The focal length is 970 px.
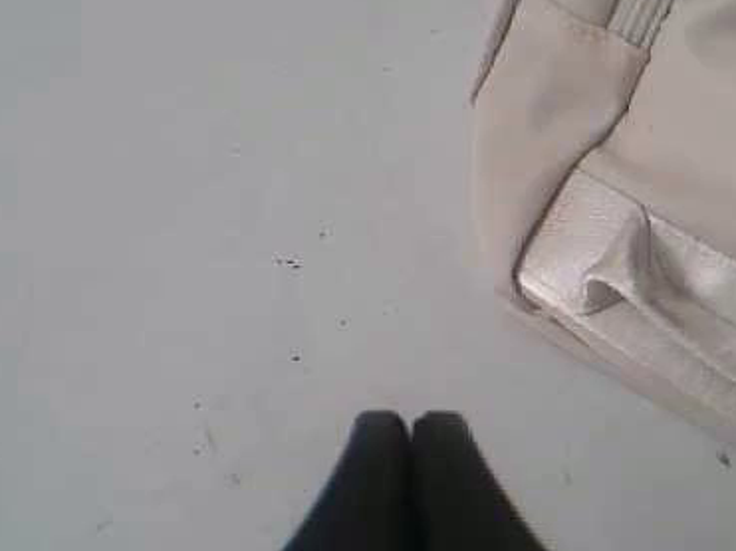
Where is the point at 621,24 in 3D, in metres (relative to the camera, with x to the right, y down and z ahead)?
(0.058, -0.057, 0.218)

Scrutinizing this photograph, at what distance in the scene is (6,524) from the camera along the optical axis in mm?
269

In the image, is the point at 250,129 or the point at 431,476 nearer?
the point at 431,476

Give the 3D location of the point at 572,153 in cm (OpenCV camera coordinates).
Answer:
(5.1, -3.0, 24.1)

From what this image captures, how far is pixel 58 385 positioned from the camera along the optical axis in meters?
0.30

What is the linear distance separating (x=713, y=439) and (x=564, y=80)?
10.3cm

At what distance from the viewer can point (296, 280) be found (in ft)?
1.04

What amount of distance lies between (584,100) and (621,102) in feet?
0.04

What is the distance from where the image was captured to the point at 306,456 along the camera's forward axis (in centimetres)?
27.1

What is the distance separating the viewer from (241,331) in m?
0.30

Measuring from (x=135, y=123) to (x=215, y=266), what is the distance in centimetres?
9.0

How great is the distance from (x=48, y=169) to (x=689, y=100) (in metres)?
0.25

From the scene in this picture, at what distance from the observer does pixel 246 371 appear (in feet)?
0.96

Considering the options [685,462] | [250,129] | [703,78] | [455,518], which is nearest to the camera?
[455,518]

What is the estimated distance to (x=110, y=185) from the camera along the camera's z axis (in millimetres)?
359

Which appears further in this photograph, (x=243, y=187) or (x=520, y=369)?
(x=243, y=187)

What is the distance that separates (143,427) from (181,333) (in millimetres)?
34

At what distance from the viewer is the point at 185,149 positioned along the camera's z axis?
0.37 meters

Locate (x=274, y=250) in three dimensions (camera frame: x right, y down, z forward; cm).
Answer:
(-3.1, -0.8, 32.7)

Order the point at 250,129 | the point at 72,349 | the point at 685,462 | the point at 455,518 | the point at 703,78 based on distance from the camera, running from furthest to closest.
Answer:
the point at 250,129 > the point at 72,349 > the point at 685,462 > the point at 703,78 > the point at 455,518

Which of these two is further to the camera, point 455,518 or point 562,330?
point 562,330

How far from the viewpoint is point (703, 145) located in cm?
20.6

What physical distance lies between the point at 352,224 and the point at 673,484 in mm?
135
